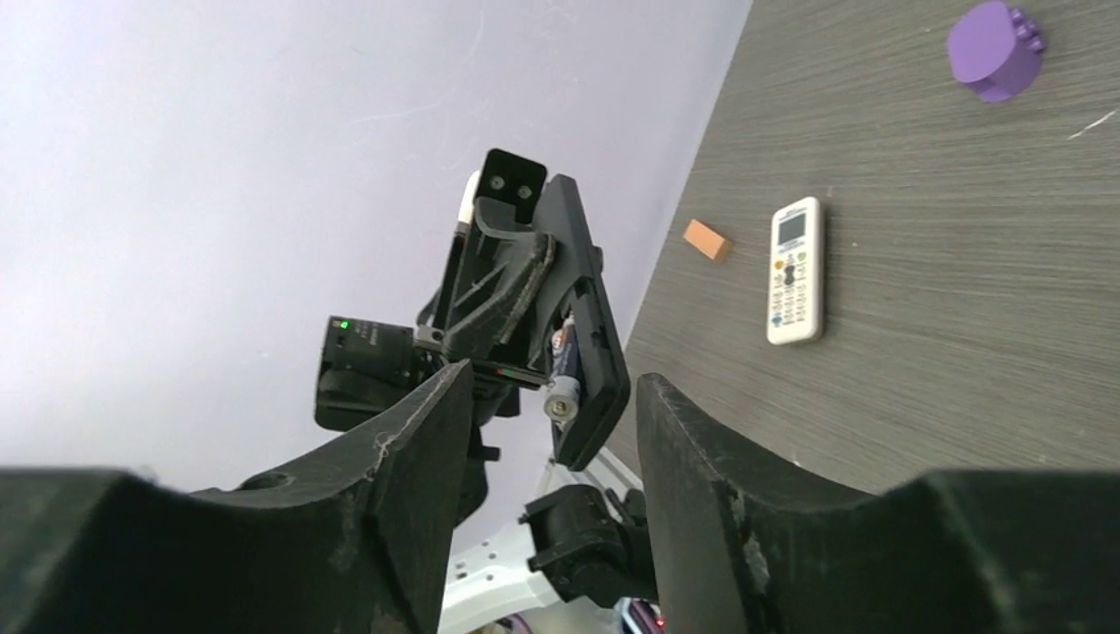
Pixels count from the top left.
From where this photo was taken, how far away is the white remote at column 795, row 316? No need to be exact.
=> about 48 cm
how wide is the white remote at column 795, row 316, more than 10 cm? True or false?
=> false
